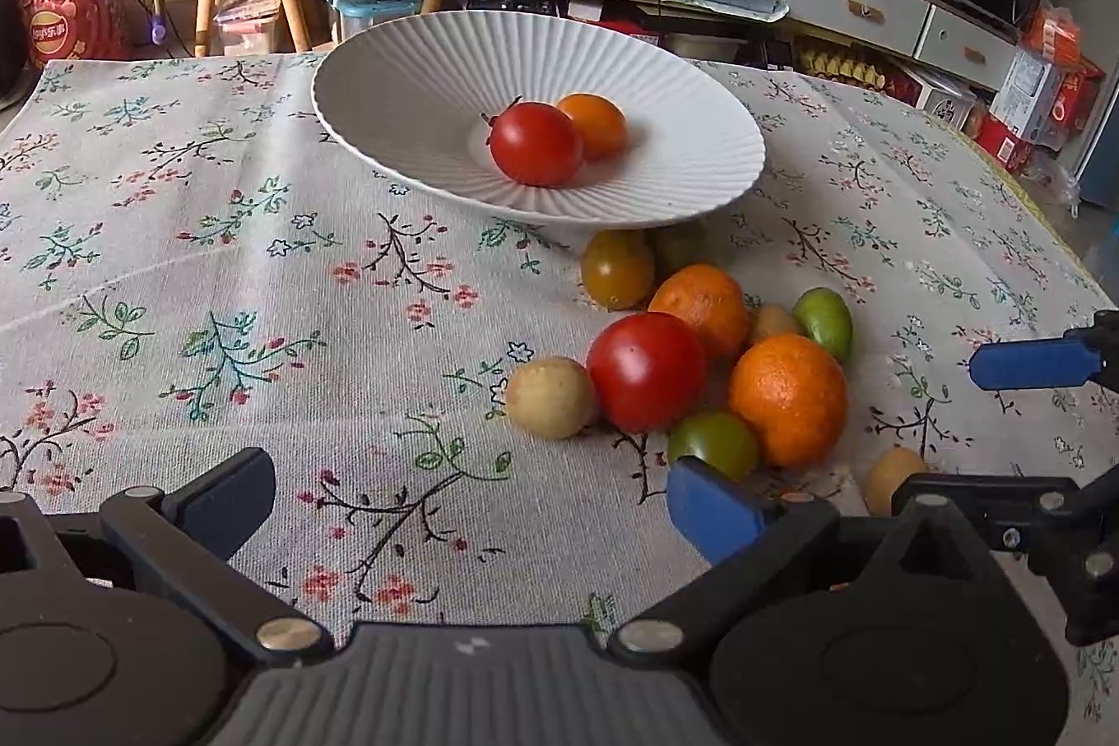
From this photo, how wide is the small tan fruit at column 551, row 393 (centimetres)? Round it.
approximately 3 centimetres
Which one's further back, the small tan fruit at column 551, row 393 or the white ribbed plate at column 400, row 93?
the white ribbed plate
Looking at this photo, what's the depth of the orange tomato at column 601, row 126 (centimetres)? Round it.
approximately 27 centimetres
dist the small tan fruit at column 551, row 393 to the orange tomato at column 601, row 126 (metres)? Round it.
approximately 0.16 metres
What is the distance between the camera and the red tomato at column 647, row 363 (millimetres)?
approximately 172 millimetres
